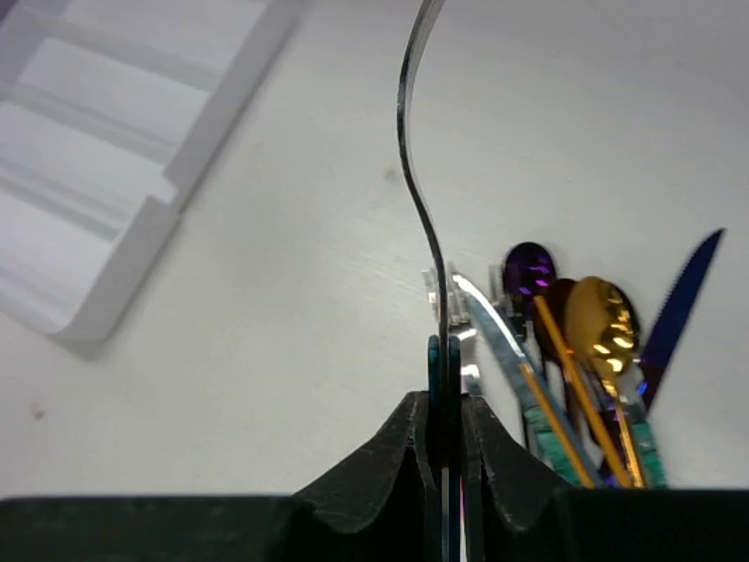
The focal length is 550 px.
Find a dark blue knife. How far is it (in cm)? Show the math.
Location: (659, 348)
Endpoints: (641, 390), (707, 237)
Span in the image = √((707 − 641)² + (390 − 237)²) = 167 px
True span ≈ 12.0 cm
Depth = focal length × true span ÷ span in the image = 550 × 12.0 ÷ 167 = 39.5 cm
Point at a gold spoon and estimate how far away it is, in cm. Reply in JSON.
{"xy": [599, 323], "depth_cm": 36.1}
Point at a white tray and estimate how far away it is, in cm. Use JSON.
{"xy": [126, 88], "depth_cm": 52.3}
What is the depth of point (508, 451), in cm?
9.8
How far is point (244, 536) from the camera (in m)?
0.033
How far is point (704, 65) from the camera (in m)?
0.422
